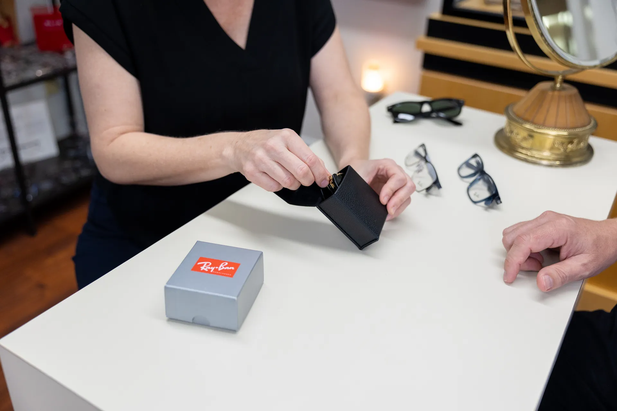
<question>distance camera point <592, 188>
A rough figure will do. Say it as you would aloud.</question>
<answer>one hundred thirty-five centimetres</answer>
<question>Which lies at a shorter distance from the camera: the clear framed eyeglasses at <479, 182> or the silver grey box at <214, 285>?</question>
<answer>the silver grey box</answer>
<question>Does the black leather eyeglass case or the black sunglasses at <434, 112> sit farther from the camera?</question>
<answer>the black sunglasses</answer>
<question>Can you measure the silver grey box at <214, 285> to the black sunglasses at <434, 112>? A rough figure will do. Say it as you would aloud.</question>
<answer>seventy-five centimetres</answer>
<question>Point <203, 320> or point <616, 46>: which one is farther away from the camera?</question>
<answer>point <616, 46></answer>
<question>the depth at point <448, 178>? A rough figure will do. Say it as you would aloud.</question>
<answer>one hundred thirty-six centimetres</answer>
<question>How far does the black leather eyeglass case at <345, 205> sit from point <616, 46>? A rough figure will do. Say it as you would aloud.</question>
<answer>sixty-two centimetres</answer>
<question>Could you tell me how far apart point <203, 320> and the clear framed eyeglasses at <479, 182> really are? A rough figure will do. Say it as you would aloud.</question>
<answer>fifty-six centimetres</answer>
